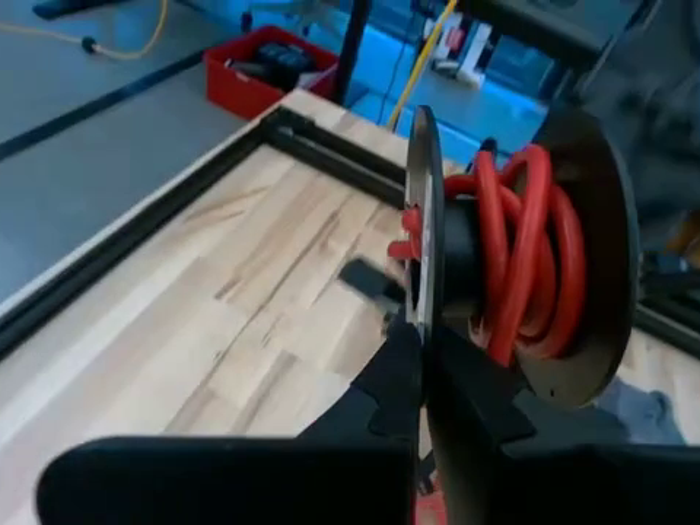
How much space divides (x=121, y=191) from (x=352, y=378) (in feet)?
4.905

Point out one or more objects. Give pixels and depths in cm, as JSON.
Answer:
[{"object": "dark round spool", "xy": [608, 263], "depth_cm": 10.6}]

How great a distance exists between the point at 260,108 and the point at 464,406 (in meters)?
2.194

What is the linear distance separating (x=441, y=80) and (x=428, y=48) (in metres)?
2.321

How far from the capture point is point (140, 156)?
1.818 m

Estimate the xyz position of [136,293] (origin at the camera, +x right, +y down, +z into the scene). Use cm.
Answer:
(-20.5, 3.0, 46.0)

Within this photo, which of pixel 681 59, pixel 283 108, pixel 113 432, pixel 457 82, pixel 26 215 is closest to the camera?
pixel 681 59

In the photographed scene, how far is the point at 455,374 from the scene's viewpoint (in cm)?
7.7

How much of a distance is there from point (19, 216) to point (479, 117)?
93.35 inches

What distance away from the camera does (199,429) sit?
389mm

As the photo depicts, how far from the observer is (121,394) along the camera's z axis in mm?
392

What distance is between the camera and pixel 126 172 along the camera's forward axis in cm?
174.2

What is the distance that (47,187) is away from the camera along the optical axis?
1.598 meters

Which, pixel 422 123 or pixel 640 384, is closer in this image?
pixel 422 123

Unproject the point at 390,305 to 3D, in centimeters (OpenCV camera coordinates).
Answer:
(2.6, 2.7, 29.7)

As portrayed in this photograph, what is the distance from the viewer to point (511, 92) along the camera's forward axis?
3.222 metres

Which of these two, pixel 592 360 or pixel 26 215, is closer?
pixel 592 360

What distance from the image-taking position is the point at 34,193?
156.9 cm
